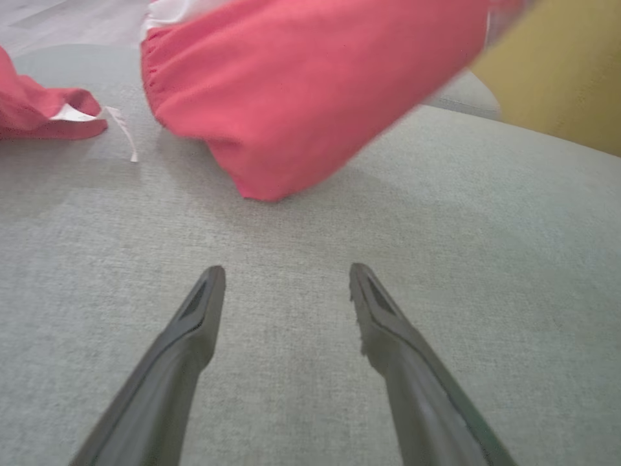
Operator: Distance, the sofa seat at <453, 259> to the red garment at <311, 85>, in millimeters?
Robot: 136 millimeters
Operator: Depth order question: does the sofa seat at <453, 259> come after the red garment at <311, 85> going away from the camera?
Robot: Yes
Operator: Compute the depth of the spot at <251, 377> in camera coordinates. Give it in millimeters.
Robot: 133 millimeters
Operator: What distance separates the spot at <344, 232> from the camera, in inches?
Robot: 7.8 inches
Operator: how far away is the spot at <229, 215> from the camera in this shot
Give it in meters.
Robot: 0.186 meters
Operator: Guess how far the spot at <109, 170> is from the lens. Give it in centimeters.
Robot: 18.9 centimeters
